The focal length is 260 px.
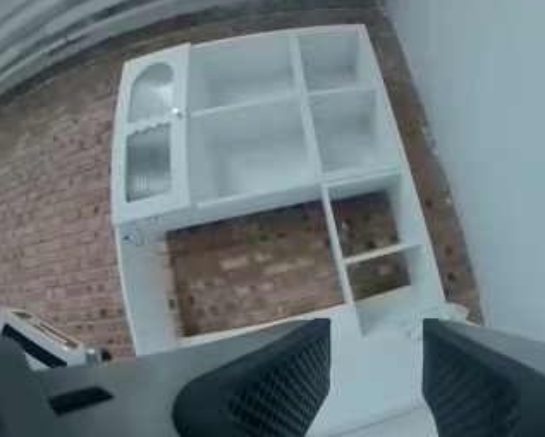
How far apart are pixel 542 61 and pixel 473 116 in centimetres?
35.8

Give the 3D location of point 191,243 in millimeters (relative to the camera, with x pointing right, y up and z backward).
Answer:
(-339, -104, -1159)

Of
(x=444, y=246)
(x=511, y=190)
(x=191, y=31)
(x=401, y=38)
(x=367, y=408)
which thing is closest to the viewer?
(x=367, y=408)

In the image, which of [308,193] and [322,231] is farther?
[322,231]

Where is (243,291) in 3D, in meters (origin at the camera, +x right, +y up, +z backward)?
(-0.124, -0.292, -1.097)

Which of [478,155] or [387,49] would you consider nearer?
[478,155]

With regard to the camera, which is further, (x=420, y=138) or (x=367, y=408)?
(x=420, y=138)

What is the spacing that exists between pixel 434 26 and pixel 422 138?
52.3cm

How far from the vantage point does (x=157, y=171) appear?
34.99 inches

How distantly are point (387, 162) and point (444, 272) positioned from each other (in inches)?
23.33

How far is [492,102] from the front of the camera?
0.57 m

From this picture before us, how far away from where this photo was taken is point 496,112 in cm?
57.1

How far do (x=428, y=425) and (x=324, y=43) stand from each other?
4.161 feet

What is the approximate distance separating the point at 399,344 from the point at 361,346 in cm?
11.7

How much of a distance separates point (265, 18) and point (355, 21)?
0.51 meters

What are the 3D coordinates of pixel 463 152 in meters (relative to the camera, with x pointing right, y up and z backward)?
(0.738, 0.262, -0.812)

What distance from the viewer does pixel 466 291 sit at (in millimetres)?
915

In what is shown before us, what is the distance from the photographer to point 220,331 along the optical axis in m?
1.09

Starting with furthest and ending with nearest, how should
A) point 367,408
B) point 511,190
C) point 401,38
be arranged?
1. point 401,38
2. point 511,190
3. point 367,408

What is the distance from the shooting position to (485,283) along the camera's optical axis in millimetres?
832

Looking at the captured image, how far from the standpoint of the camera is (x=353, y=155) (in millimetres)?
1016

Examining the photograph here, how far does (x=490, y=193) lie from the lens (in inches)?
27.42

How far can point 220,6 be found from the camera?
134.0 centimetres
